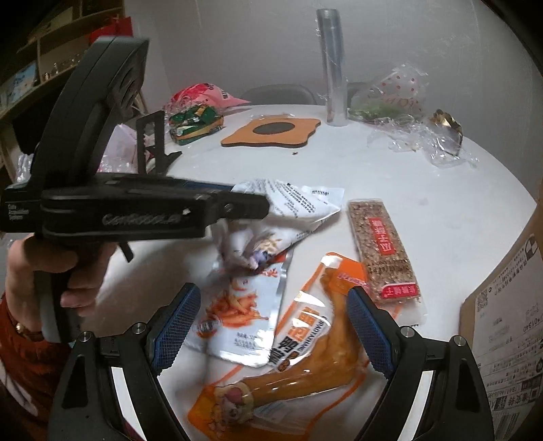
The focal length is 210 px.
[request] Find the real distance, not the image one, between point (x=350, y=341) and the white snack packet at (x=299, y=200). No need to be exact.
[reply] 119 millimetres.
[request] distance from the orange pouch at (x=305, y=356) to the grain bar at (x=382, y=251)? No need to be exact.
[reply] 98 millimetres.
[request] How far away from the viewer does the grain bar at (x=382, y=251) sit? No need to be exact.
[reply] 149 millimetres.
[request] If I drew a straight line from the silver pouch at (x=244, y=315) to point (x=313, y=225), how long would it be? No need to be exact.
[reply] 98 millimetres.
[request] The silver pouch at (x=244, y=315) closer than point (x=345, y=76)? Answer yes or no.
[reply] Yes.
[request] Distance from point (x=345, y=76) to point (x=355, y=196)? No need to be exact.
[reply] 324 millimetres.
